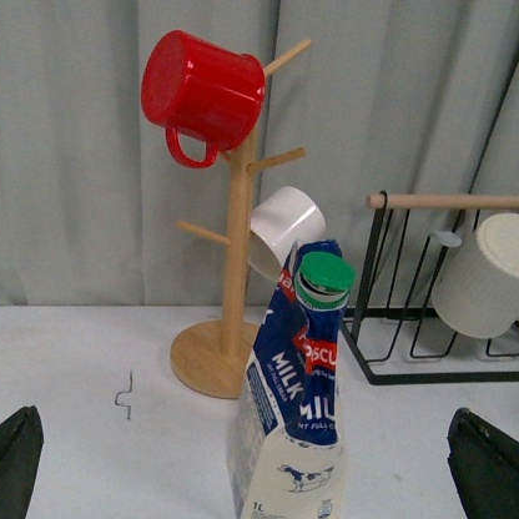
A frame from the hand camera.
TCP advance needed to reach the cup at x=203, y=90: 30 centimetres
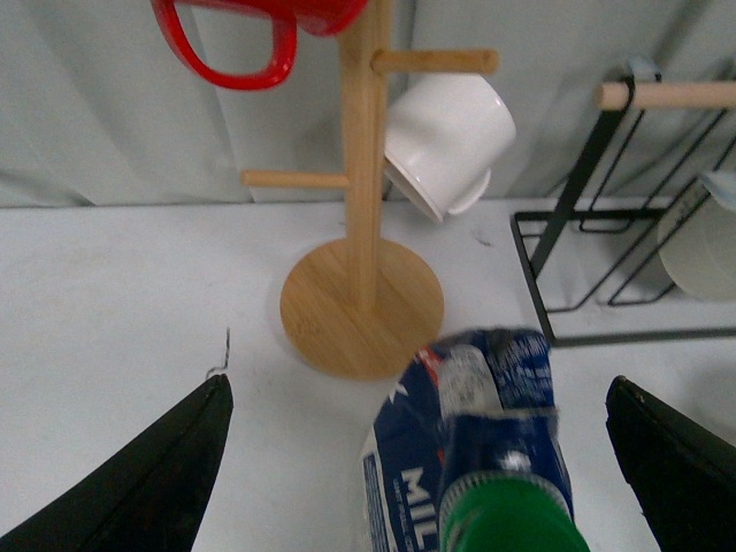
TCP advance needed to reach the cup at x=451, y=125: 17 centimetres
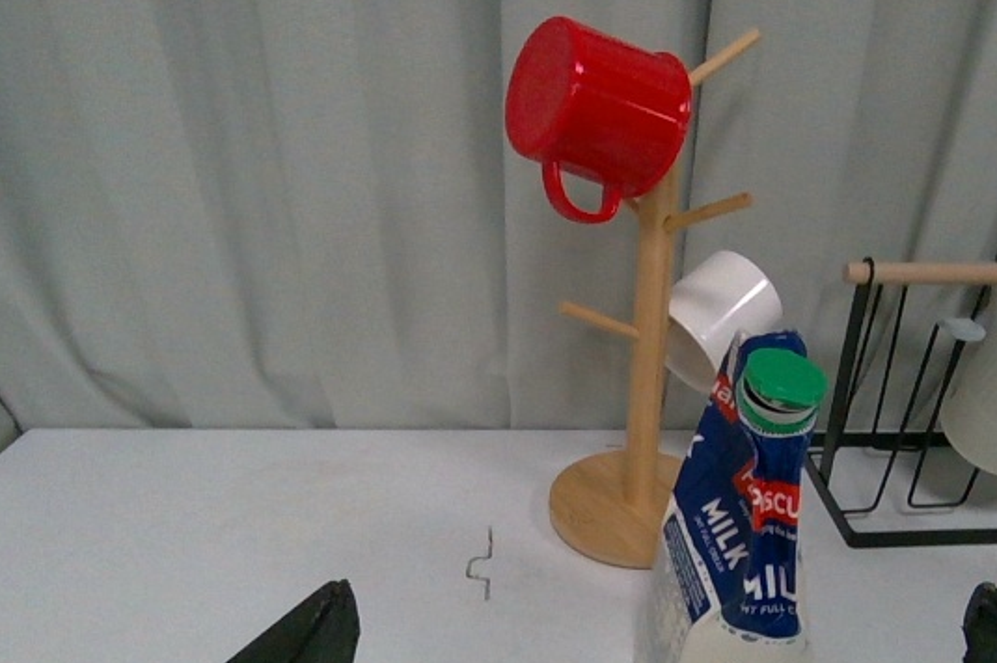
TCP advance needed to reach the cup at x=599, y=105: 29 centimetres
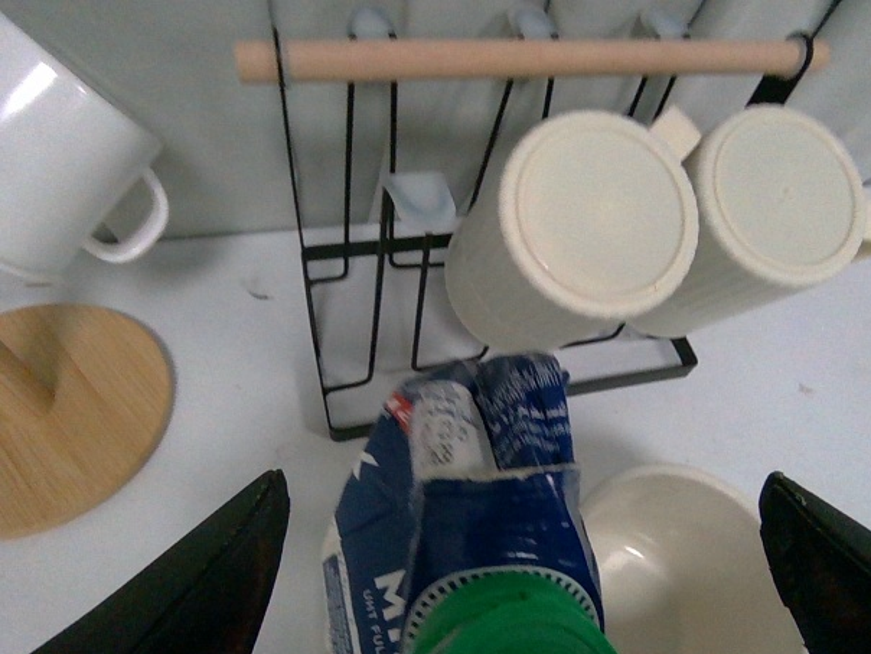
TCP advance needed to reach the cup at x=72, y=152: 12 centimetres
